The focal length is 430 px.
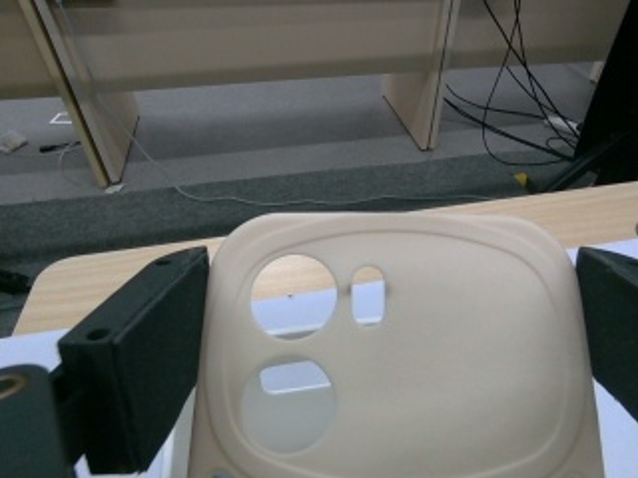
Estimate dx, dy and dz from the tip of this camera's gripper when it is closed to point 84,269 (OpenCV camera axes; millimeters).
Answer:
(-219, 19, 275)

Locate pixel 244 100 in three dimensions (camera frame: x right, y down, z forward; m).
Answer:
(-0.361, -0.677, 2.150)

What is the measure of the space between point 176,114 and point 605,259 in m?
2.176

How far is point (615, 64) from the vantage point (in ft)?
3.606

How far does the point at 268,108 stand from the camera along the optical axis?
2081 millimetres

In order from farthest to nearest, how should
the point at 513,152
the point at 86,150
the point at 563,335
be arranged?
the point at 513,152, the point at 86,150, the point at 563,335

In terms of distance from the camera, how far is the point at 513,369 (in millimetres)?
85

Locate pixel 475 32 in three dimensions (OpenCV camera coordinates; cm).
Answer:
(54.6, -72.0, 146.2)

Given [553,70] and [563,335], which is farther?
[553,70]

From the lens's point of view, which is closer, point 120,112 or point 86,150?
point 86,150

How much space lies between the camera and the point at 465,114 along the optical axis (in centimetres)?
196.9

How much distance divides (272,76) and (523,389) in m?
1.568

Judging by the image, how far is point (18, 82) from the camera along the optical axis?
1404 mm

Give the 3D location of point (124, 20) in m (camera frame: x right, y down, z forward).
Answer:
(-0.581, -0.657, 1.345)

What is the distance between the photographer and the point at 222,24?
138.7 centimetres

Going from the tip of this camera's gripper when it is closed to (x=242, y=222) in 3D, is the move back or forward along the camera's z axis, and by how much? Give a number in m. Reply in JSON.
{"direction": "forward", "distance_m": 1.338}

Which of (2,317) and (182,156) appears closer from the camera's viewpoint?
(2,317)

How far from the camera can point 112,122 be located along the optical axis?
167.6 centimetres

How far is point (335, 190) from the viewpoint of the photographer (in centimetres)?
155.9

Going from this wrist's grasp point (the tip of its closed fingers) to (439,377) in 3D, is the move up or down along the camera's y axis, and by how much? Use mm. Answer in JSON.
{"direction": "down", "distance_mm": 21}

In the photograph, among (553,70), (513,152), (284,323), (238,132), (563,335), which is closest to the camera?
(563,335)

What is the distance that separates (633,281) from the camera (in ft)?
0.238

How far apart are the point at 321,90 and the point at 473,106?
2.499ft

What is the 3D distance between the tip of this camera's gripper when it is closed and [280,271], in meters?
0.261

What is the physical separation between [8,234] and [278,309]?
1.488m

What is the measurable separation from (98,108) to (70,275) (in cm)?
139.2

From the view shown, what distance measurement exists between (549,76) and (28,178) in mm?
2496
